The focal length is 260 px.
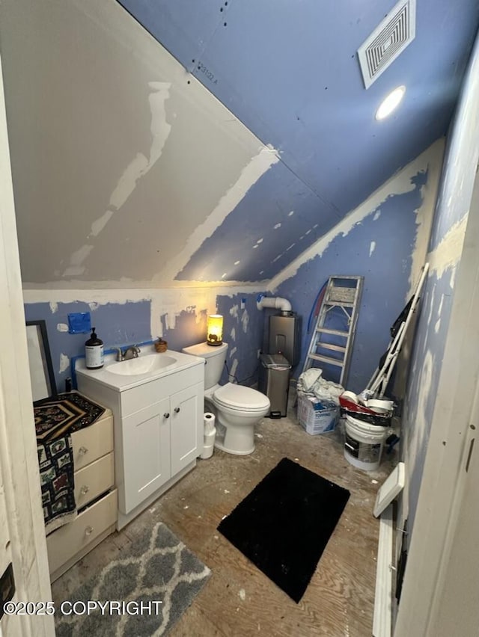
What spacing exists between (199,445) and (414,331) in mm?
1954

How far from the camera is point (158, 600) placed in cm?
109

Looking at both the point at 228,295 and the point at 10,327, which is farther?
the point at 228,295

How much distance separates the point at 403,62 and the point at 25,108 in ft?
4.83

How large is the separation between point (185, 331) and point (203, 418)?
2.35 ft

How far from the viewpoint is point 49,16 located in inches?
23.9

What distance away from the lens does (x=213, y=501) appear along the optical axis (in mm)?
1572

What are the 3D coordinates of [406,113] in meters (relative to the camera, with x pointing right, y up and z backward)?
(0.96, 1.18, -1.48)

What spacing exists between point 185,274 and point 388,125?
5.12ft

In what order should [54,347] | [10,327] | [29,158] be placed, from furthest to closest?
[54,347]
[29,158]
[10,327]

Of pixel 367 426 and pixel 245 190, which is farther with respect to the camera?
pixel 367 426

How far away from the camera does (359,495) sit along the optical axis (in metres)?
1.67

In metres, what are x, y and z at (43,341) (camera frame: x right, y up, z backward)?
(-1.01, -0.12, -1.32)

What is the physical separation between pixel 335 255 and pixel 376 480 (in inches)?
77.7

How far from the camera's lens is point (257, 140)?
1.16m

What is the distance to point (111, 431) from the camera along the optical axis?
4.23 ft

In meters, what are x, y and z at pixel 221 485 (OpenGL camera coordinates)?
(-0.12, -1.10, -1.69)

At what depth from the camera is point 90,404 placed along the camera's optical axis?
1.33 m

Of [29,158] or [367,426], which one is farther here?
[367,426]

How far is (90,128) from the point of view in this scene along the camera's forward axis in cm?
83

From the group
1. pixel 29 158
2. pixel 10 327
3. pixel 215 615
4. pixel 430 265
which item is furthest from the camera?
pixel 430 265

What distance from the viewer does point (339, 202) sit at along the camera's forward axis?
2125 millimetres

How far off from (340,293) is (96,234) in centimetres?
224
